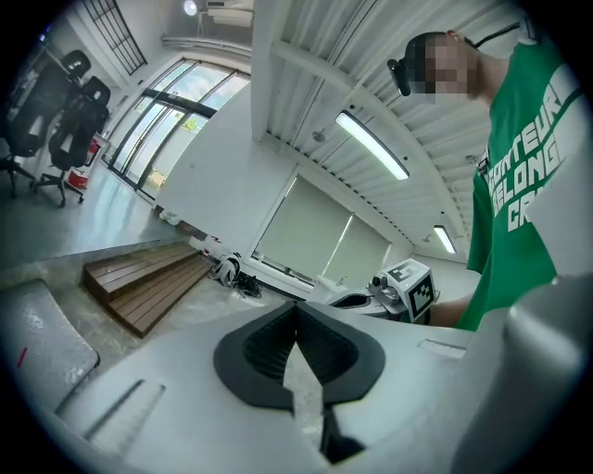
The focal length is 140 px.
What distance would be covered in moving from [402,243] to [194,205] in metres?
5.838

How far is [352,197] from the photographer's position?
3313mm

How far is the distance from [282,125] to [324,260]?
10.390 feet

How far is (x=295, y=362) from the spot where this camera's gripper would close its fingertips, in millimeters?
1733

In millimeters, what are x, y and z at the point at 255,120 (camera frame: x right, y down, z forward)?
(-723, -2040, 2081)

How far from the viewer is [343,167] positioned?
263.5 centimetres

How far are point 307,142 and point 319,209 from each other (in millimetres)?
1524

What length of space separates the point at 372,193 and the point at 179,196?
426.3cm

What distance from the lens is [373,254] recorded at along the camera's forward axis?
12.412 ft

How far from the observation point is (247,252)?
2.846 metres

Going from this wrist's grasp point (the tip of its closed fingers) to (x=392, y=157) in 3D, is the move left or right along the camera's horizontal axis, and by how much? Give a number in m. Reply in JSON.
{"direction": "right", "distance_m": 1.182}

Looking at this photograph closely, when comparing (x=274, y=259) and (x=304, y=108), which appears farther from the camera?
(x=274, y=259)

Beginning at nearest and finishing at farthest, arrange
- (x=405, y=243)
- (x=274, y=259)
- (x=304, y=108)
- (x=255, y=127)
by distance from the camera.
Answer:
(x=304, y=108), (x=255, y=127), (x=274, y=259), (x=405, y=243)

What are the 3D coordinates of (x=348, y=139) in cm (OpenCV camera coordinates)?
(85.4, -149.1, 189.5)

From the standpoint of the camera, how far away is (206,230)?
2.588 metres

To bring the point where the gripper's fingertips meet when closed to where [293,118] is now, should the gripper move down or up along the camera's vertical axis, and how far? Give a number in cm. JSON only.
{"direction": "up", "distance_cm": 201.9}

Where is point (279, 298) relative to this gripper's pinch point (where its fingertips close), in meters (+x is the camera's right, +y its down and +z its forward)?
(-0.336, 1.321, 2.626)

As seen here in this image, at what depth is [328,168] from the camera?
2.937m

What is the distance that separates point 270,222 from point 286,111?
7.092 feet

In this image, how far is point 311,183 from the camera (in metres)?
3.167

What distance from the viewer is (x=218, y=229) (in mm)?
2654

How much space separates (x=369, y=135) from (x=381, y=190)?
166.7 cm

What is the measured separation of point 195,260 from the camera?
6.630 feet

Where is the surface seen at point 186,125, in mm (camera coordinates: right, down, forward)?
(-2863, -2846, 2563)

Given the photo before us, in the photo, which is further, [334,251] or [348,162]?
[334,251]

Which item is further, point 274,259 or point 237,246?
point 274,259

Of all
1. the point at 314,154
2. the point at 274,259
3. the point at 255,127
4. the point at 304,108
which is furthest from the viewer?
the point at 274,259
